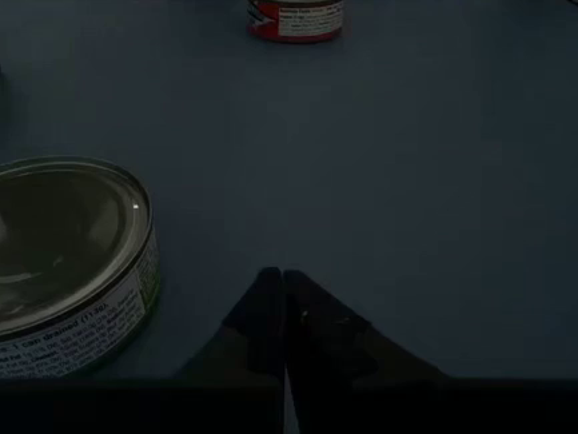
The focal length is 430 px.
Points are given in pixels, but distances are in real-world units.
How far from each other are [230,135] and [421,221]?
0.112m

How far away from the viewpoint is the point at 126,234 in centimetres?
13.8

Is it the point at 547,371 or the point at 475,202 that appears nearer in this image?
the point at 547,371

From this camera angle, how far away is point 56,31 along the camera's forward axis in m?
0.366

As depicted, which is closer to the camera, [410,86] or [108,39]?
[410,86]

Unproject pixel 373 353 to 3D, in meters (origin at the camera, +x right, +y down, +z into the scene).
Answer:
(0.012, 0.020, 0.066)

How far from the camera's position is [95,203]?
0.147 m

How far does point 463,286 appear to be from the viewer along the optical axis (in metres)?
0.168

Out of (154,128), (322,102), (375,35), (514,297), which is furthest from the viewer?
(375,35)

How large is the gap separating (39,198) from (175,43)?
24.3cm

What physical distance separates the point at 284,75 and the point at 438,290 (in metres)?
0.198

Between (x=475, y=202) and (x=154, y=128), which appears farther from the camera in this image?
(x=154, y=128)

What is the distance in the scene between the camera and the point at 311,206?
0.652 feet

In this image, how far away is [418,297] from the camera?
0.533ft

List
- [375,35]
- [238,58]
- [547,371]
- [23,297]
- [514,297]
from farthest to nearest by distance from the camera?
[375,35]
[238,58]
[514,297]
[547,371]
[23,297]

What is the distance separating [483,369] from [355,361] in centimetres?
9.7

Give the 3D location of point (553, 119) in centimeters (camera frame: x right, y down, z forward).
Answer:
(15.7, -5.8, 27.2)

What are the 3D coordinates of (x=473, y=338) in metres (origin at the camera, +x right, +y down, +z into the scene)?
(0.061, 0.041, 0.150)

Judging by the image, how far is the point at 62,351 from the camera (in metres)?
0.118

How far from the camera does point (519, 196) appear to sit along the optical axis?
0.695 feet

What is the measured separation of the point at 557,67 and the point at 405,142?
174mm

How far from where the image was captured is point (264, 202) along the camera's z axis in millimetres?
199

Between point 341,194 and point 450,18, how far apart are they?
0.298 m
